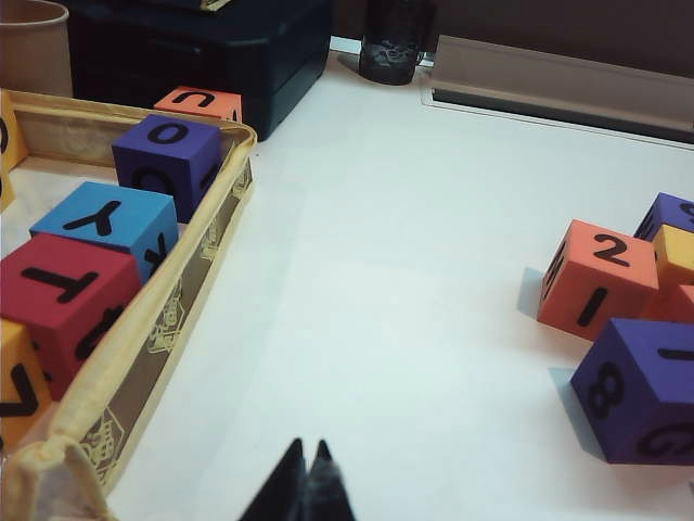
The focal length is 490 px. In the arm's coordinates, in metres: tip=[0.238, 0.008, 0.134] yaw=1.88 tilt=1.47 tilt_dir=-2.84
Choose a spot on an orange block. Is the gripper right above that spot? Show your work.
Orange block: pixel (595, 280)
Where the gripper would land: below the image
Gap right in the image ≈ 0.152 m
Gap up in the image ≈ 0.172 m
Image right, in the arm's axes = (cos(yaw), sin(yaw)) = (cos(1.88), sin(1.88)) = (-0.304, 0.953)
Image up, in the arm's axes = (-sin(yaw), cos(yaw)) = (-0.953, -0.304)
Move = gap right × image right + gap up × image up = 0.152 × (-0.304, 0.953) + 0.172 × (-0.953, -0.304) = (-0.210, 0.093) m
Target = tip + move = (0.238, 0.008) + (-0.210, 0.093) = (0.028, 0.101) m
Distance to move = √((-0.210)² + 0.093²) = 0.230 m
Lined up (within 0.02 m)? 0.230 ≥ 0.02, so no
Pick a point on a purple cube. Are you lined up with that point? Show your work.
Purple cube: pixel (640, 389)
Where the gripper would land: below the image
Gap right in the image ≈ 0.142 m
Gap up in the image ≈ 0.094 m
Image right, in the arm's axes = (cos(yaw), sin(yaw)) = (cos(1.88), sin(1.88)) = (-0.304, 0.953)
Image up, in the arm's axes = (-sin(yaw), cos(yaw)) = (-0.953, -0.304)
Move = gap right × image right + gap up × image up = 0.142 × (-0.304, 0.953) + 0.094 × (-0.953, -0.304) = (-0.133, 0.107) m
Target = tip + move = (0.238, 0.008) + (-0.133, 0.107) = (0.105, 0.115) m
Distance to move = √((-0.133)² + 0.107²) = 0.171 m
Lined up (within 0.02 m)? 0.171 ≥ 0.02, so no
